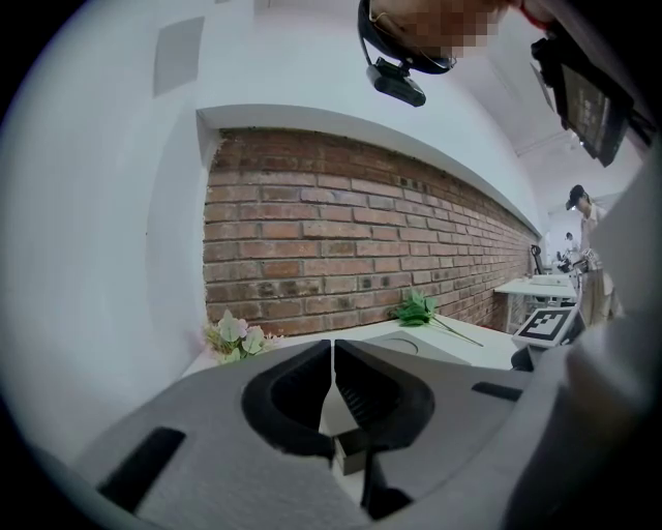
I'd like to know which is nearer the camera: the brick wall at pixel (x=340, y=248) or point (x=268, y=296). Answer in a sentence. Out of the brick wall at pixel (x=340, y=248) and point (x=268, y=296), closest to the camera is point (x=268, y=296).
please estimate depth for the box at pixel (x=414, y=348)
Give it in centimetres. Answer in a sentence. Looking through the camera, the box at pixel (x=414, y=348) is about 26.0cm away.
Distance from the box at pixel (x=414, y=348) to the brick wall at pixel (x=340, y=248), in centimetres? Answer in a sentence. distance from the brick wall at pixel (x=340, y=248) to the box at pixel (x=414, y=348) is roughly 34.6cm
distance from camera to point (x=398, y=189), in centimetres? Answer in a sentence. The camera sees point (x=398, y=189) at a depth of 58.7cm.
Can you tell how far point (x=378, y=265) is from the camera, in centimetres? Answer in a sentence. The estimated depth of point (x=378, y=265) from the camera is 54.0cm.
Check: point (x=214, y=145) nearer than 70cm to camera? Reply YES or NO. YES
